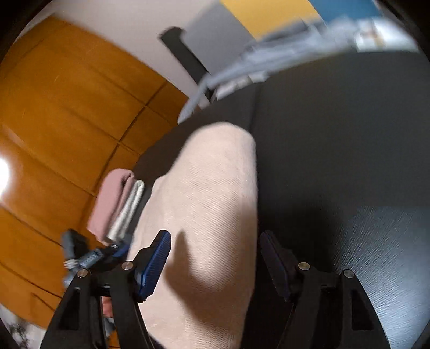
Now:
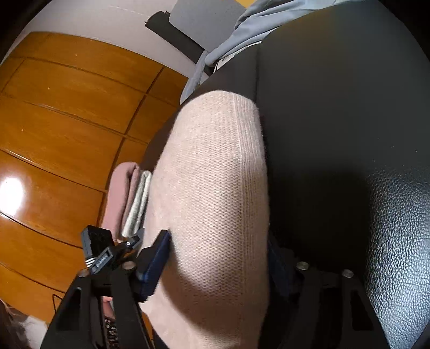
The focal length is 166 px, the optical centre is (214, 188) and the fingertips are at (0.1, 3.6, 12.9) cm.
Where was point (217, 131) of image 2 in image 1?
[224, 156]
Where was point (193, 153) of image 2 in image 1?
[204, 170]
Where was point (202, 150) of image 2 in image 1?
[212, 168]
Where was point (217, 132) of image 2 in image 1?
[225, 157]
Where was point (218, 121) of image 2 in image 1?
[226, 148]
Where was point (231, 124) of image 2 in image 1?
[236, 152]
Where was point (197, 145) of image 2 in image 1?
[208, 164]
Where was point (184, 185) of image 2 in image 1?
[197, 194]
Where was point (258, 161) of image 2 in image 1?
[253, 184]
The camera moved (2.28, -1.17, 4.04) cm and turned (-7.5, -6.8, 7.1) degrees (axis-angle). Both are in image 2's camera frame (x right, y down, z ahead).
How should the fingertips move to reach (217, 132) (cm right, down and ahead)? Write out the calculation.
In image 1: (225, 157)
Lens distortion: small
With the camera's turn undone = (225, 157) rotated by (7.5, 6.8, -7.1) degrees = (240, 131)
Disparity in x = 240 − 217 = 23 px
Pixels from centre = 240 − 214 = 26 px
Depth = (focal length × move right − pixels from centre × move ahead) / disparity = (166 × 2.28 − 26 × 4.04) / 23 = (378.48 − 105.04) / 23 = 273.44 / 23 = 11.9 cm
Right of the camera = (x − centre x) × depth / focal length = (217 − 214) × 11.9 / 166 = 0.2 cm
Down from the camera = (y − centre y) × depth / focal length = (132 − 188) × 11.9 / 166 = -4.0 cm
Offset = (right, down, depth) − fingertips = (0.2, -4.0, 11.9) − (0.1, 3.6, 12.9) = (0.1, -7.6, -1.0) cm
Between the fingers? no
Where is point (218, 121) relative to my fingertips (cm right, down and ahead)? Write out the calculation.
In image 1: (226, 148)
Lens distortion: small
With the camera's turn undone = (226, 148) rotated by (7.5, 6.8, -7.1) degrees = (240, 121)
Disparity in x = 240 − 218 = 22 px
Pixels from centre = 240 − 214 = 26 px
Depth = (focal length × move right − pixels from centre × move ahead) / disparity = (166 × 2.28 − 26 × 4.04) / 22 = (378.48 − 105.04) / 22 = 273.44 / 22 = 12.4 cm
Right of the camera ≈ 0.3 cm
Down from the camera ≈ -5.3 cm
Offset = (right, down, depth) − fingertips = (0.3, -5.3, 12.4) − (0.1, 3.6, 12.9) = (0.2, -8.9, -0.5) cm
Between the fingers? no
